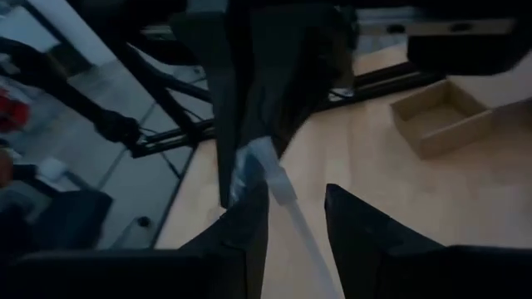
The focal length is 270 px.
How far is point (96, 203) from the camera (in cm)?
123.6
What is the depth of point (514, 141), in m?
0.394
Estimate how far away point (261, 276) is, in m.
0.084
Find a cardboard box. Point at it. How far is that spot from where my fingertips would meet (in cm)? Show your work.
Where the fingertips would meet: pixel (294, 196), depth ≈ 10.9 cm
Cardboard box: pixel (442, 120), depth ≈ 46.8 cm
Forward = object depth - fingertip depth = 46.8 - 10.9 = 35.9 cm
Right of the fingertips ≈ 29.5 cm
Down from the fingertips ≈ -7.1 cm
Distance = sqrt(forward^2 + right^2 + down^2) = sqrt(35.9^2 + 29.5^2 + (-7.1)^2) = 47.0 cm
